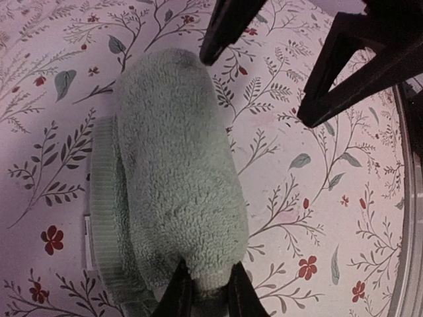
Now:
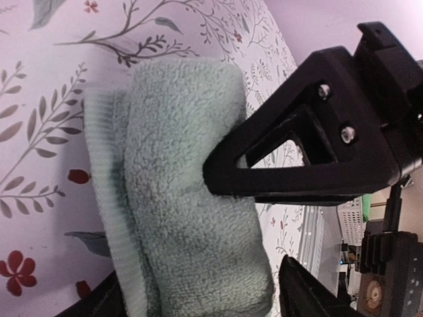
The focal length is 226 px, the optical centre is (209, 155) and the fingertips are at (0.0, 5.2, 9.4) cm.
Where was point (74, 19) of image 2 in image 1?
[83, 84]
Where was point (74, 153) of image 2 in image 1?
[89, 163]
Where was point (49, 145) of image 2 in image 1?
[74, 161]
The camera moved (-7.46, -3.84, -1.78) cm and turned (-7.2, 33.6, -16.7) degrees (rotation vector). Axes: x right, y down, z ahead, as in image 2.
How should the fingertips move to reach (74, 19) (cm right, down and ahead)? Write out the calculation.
Same point in image 1: (83, 84)
Lens distortion: noticeable, but triangulation still works here
Corrected for the turn = (83, 84) rotated by (7.2, -33.6, 16.7) degrees = (-183, -128)
Parallax in x = -183 − 74 = -257 px
Pixels from centre = -183 − 209 = -392 px
Depth = (focal length × move right − pixels from centre × move ahead) ÷ parallax = (226 × (-7.46) − (-392) × (-1.78)) ÷ (-257) = (-1685.96 − 697.76) ÷ (-257) = -2383.72 ÷ (-257) = 9.3 cm
Right of the camera ≈ -7.5 cm
Down from the camera ≈ -7.5 cm
From the fingertips = (right, down, depth) − fingertips = (-7.5, -7.5, 9.3) − (0.0, 5.2, 9.4) = (-7.5, -12.7, -0.1) cm
Would the fingertips close on that exact spot? no
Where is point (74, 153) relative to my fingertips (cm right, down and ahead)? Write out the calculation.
Same point in image 1: (89, 163)
Lens distortion: noticeable, but triangulation still works here
Corrected for the turn = (89, 163) rotated by (7.2, -33.6, 16.7) degrees = (-200, 31)
Parallax in x = -200 − 74 = -274 px
Pixels from centre = -200 − 209 = -409 px
Depth = (focal length × move right − pixels from centre × move ahead) ÷ parallax = (226 × (-7.46) − (-409) × (-1.78)) ÷ (-274) = (-1685.96 − 728.02) ÷ (-274) = -2413.98 ÷ (-274) = 8.8 cm
Right of the camera ≈ -6.0 cm
Down from the camera ≈ -0.1 cm
From the fingertips = (right, down, depth) − fingertips = (-6.0, -0.1, 8.8) − (0.0, 5.2, 9.4) = (-6.0, -5.3, -0.6) cm
Would the fingertips close on that exact spot? no
